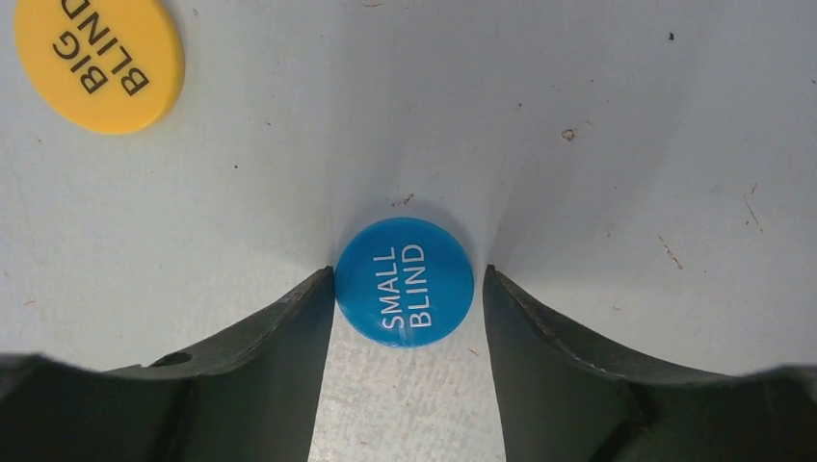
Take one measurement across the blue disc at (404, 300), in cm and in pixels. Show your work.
Real span: about 4.8 cm
Edge pixels: (404, 218), (404, 346)
Apparent span = 346 - 218 = 128 px
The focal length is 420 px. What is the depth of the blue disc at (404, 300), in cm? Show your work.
Depth = focal length * real span / apparent span = 420 * 4.8 / 128 = 15.8 cm
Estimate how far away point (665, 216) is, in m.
0.14
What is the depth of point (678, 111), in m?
0.13
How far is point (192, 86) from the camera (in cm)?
13.4
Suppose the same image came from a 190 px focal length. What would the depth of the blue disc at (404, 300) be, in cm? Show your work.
Depth = focal length * real span / apparent span = 190 * 4.8 / 128 = 7.1 cm
